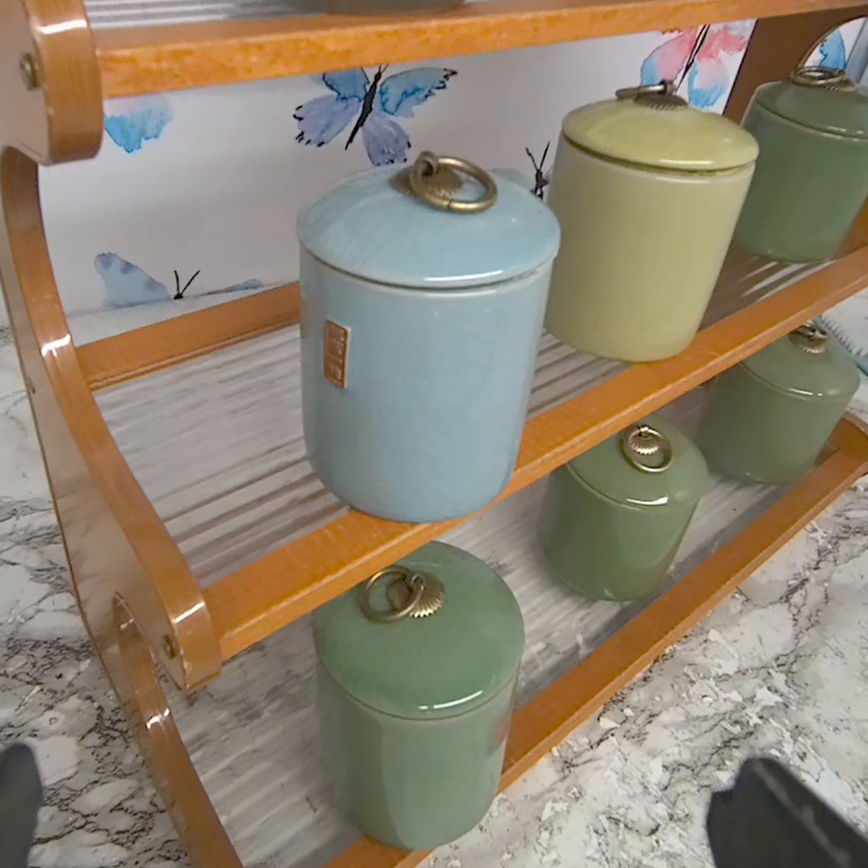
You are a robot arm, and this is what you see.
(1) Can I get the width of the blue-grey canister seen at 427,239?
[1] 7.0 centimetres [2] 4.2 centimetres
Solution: 1
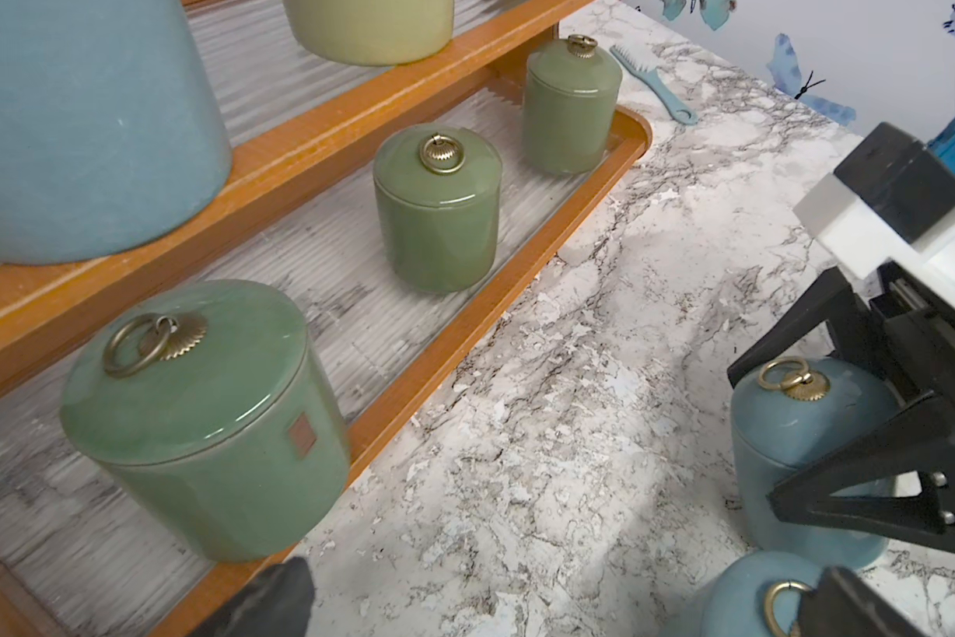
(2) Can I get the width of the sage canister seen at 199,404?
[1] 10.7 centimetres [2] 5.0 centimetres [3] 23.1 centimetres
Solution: 1
